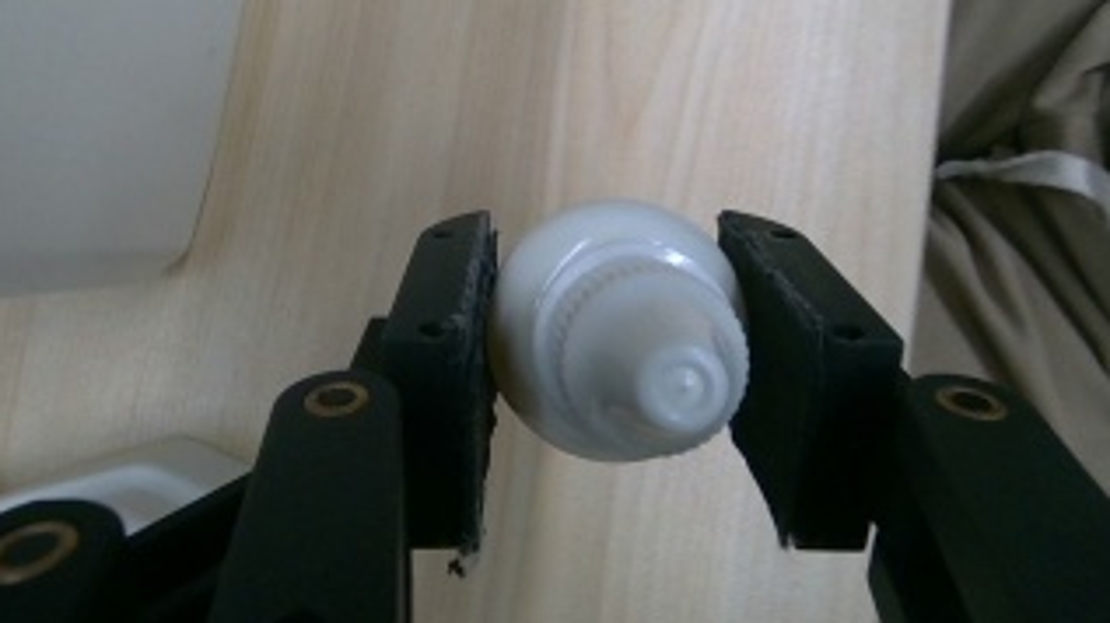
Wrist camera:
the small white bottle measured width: 1 inch
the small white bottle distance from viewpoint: 3 inches
